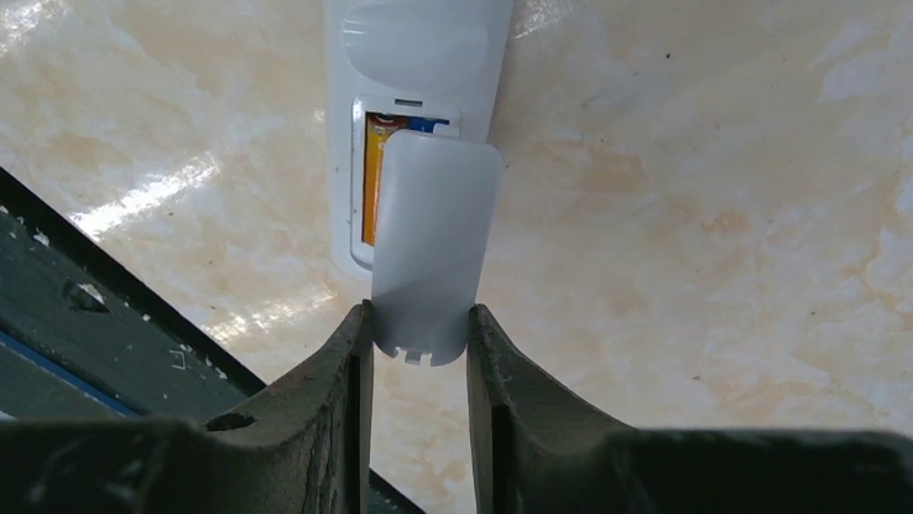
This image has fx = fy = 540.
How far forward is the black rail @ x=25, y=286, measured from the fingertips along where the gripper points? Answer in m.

0.039

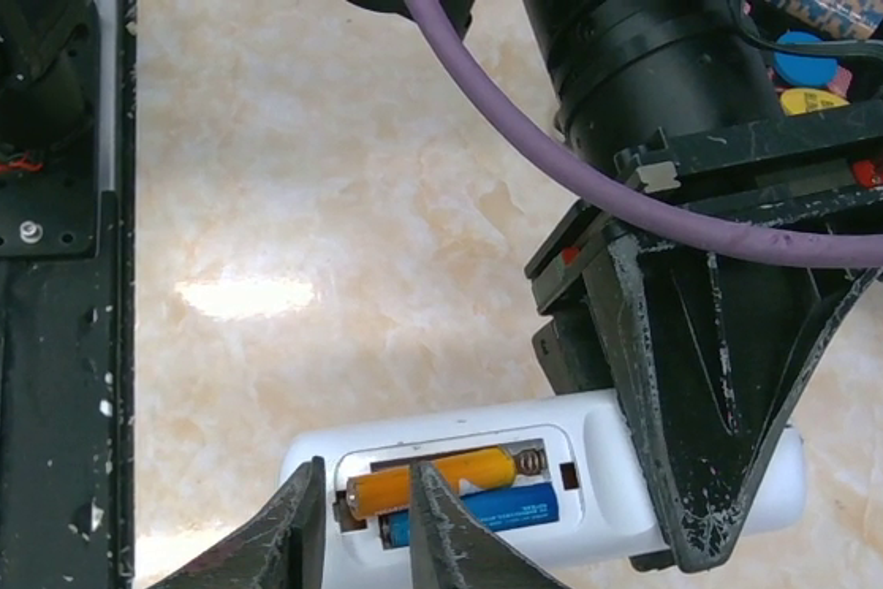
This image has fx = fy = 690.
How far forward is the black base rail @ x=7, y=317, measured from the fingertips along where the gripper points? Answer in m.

0.211

